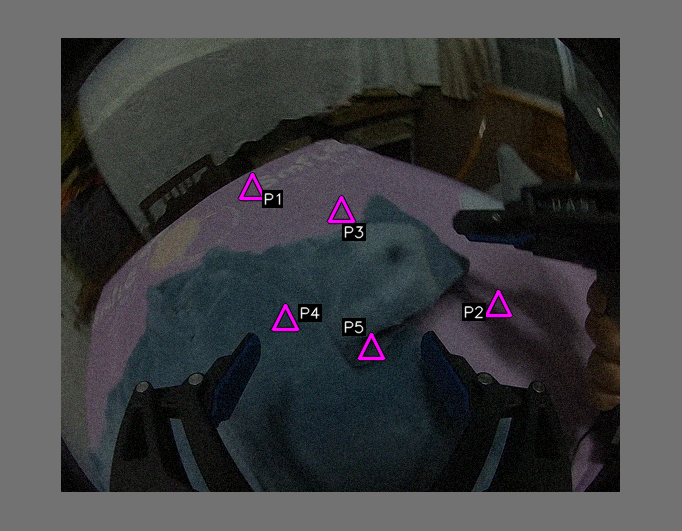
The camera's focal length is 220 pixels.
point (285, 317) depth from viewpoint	16 cm
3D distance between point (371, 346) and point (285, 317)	7 cm
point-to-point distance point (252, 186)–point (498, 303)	48 cm
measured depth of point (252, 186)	42 cm
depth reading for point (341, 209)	29 cm
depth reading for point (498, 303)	15 cm
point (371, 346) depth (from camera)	13 cm
